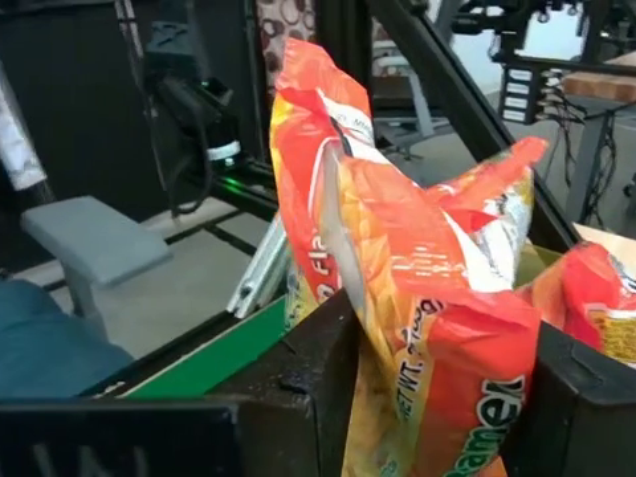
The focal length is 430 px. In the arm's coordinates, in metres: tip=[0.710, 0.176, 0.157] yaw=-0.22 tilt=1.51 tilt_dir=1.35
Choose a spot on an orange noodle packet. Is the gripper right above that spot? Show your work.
Orange noodle packet: pixel (411, 265)
Where the gripper would land: (423, 311)
Gap right in the picture ≈ -0.006 m
Gap up in the picture ≈ -0.022 m (measured parallel to the ground, though from here the point appears above the landing spot)
Picture right, in the arm's axes = (cos(yaw), sin(yaw)) = (cos(-0.22), sin(-0.22)) = (0.976, -0.218)
Picture up, in the arm's axes = (-sin(yaw), cos(yaw)) = (0.218, 0.976)
Move = gap right × picture right + gap up × picture up = -0.006 × (0.976, -0.218) + (-0.022) × (0.218, 0.976) = (-0.011, -0.020) m
Target = tip + move = (0.710, 0.176) + (-0.011, -0.020) = (0.699, 0.156) m
Length of the move = √((-0.011)² + (-0.020)²) = 0.023 m
Lined up (within 0.02 m)? 0.023 ≥ 0.02, so no
